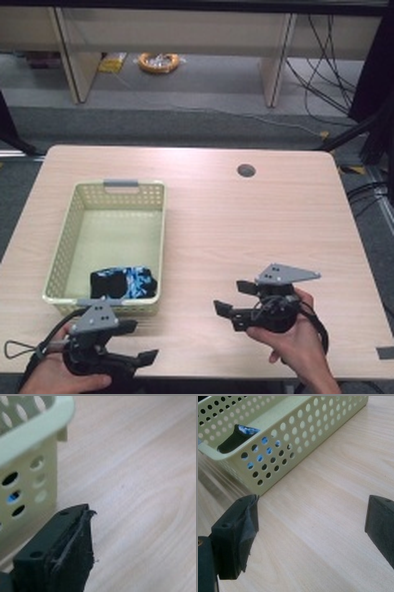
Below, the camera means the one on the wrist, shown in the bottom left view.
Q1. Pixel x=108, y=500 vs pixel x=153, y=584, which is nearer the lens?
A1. pixel x=153, y=584

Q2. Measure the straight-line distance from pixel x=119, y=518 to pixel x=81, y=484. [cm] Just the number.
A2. 3.7

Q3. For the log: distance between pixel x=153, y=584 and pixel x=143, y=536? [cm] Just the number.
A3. 3.3

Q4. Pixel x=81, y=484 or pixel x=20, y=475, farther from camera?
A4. pixel x=81, y=484

